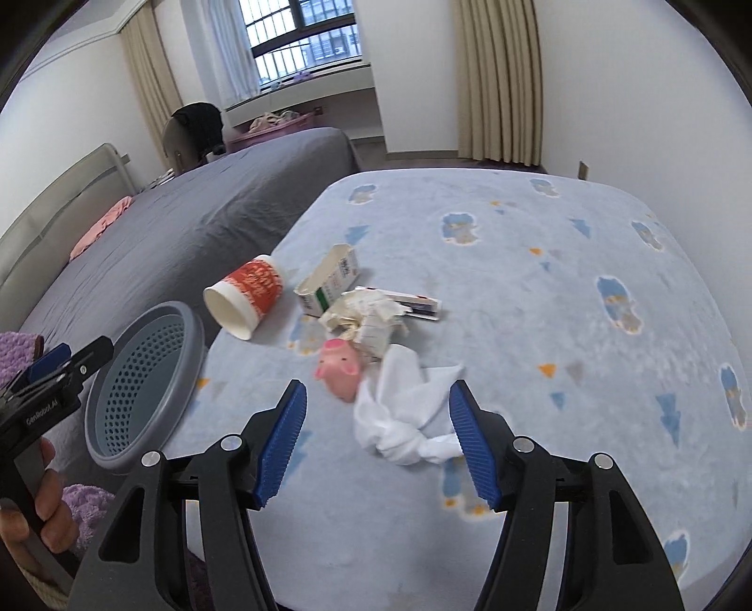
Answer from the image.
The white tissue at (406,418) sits 20 cm from the camera.
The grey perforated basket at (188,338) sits 28 cm from the camera.
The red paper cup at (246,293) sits 27 cm from the camera.
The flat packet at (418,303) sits 27 cm from the camera.
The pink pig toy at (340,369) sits 21 cm from the camera.
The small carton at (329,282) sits 29 cm from the camera.
